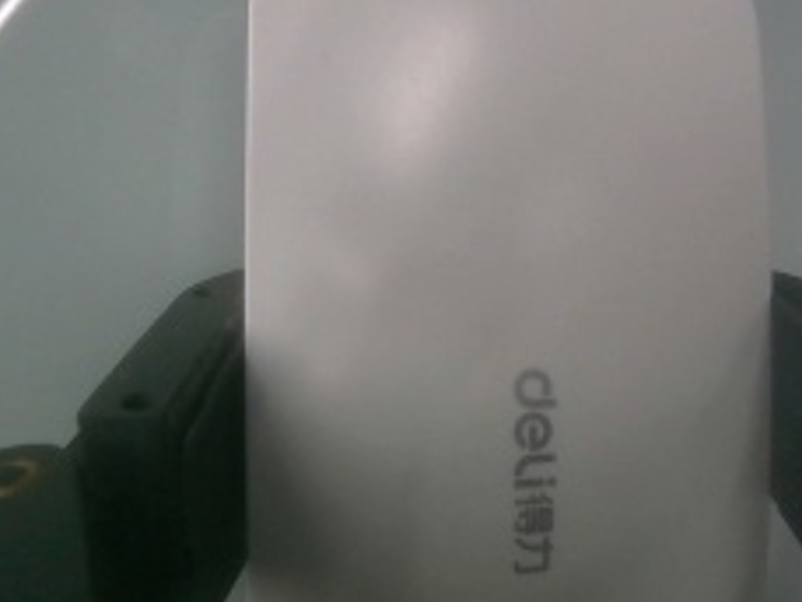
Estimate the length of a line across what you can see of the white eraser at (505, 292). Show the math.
Actual size ~ 5.8 cm
Opposite edges: (246, 292), (768, 292)
Size in the image = 768 - 246 = 522 px
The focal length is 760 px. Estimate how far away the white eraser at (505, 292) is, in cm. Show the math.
Depth = focal length * actual size / size in the image = 760 * 5.8 / 522 = 8.4 cm
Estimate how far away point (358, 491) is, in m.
0.08
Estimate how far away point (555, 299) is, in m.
0.08
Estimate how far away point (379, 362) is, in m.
0.08
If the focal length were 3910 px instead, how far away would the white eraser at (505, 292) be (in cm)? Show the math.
Depth = focal length * actual size / size in the image = 3910 * 5.8 / 522 = 43.4 cm
